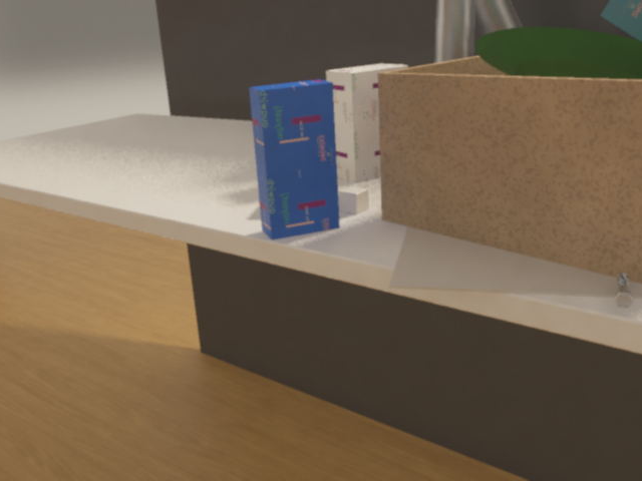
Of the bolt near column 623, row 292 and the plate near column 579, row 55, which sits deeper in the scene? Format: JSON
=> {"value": "plate"}
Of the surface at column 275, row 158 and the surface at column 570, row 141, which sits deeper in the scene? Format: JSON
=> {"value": "surface at column 275, row 158"}
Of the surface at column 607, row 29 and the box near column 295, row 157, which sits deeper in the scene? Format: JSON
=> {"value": "surface at column 607, row 29"}
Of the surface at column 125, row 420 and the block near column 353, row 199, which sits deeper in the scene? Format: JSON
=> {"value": "surface at column 125, row 420"}
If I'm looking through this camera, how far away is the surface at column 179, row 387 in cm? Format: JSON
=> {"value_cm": 200.4}
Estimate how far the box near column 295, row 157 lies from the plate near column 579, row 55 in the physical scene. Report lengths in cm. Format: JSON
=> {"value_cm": 30.4}
